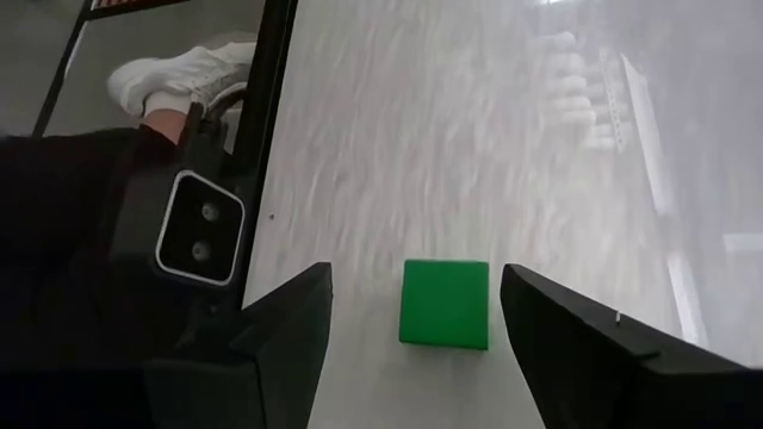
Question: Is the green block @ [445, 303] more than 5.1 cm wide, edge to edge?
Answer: No

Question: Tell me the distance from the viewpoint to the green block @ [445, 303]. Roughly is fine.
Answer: About 5 in.

